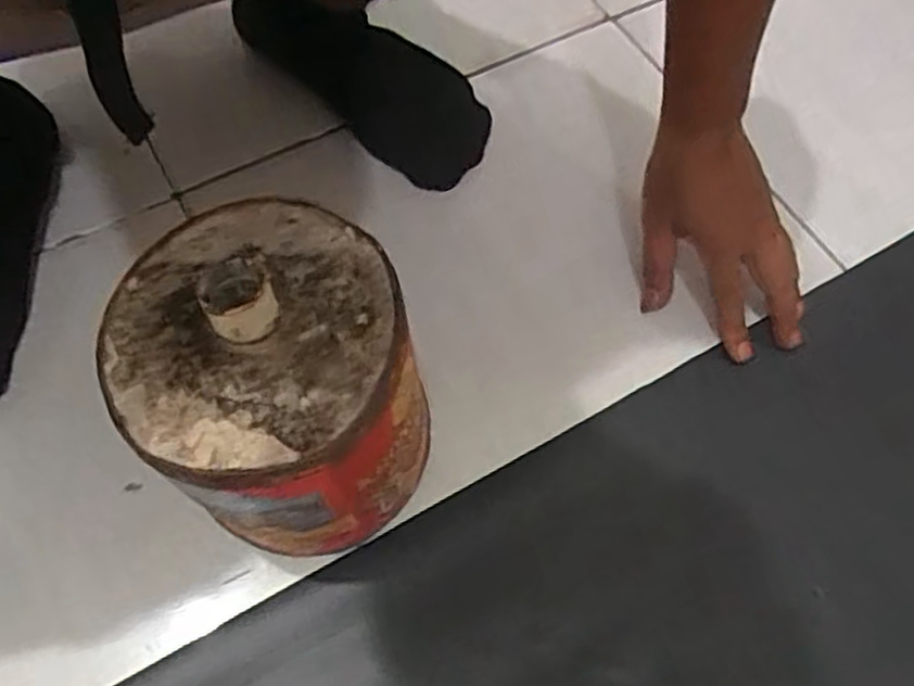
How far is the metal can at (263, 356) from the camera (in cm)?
42.9
